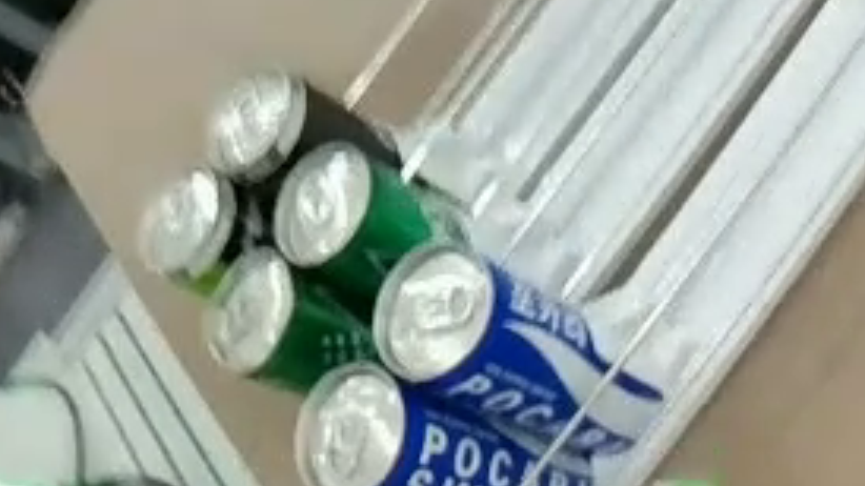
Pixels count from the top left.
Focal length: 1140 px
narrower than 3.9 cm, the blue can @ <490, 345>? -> no
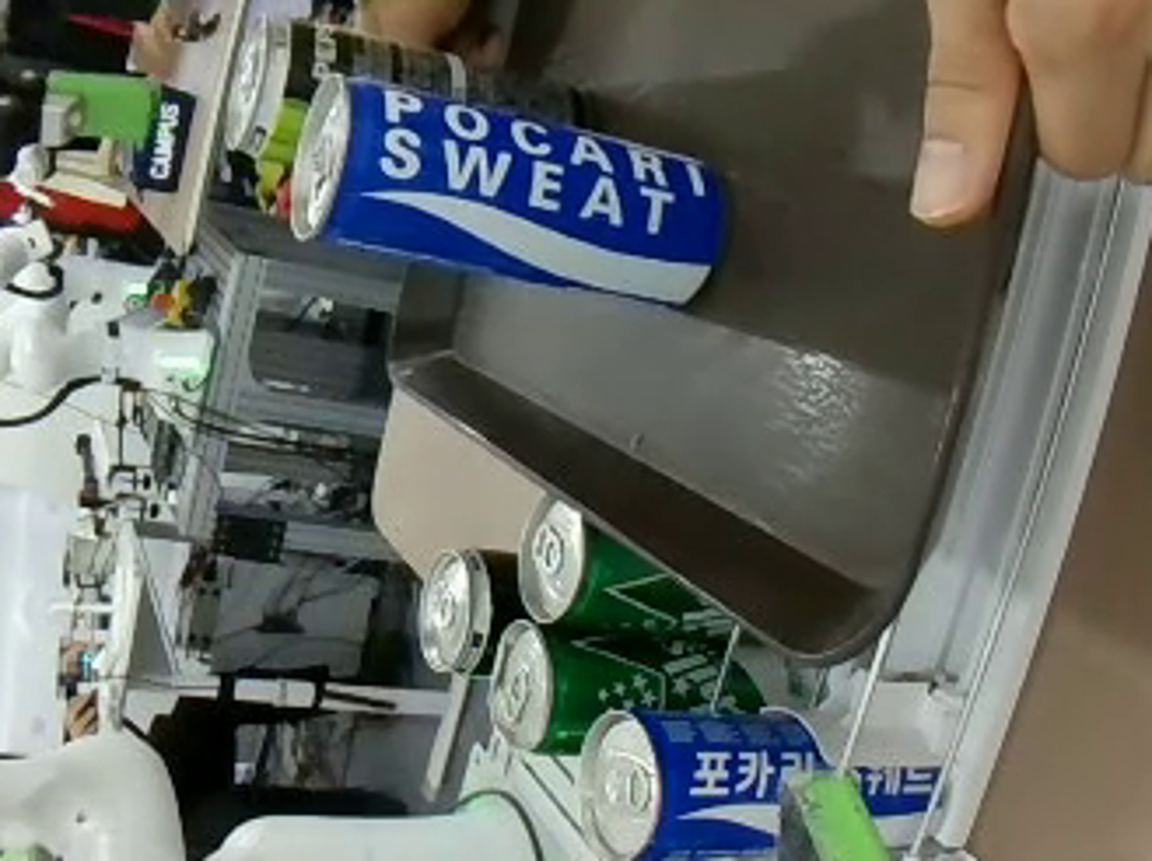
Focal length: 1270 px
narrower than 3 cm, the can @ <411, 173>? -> no
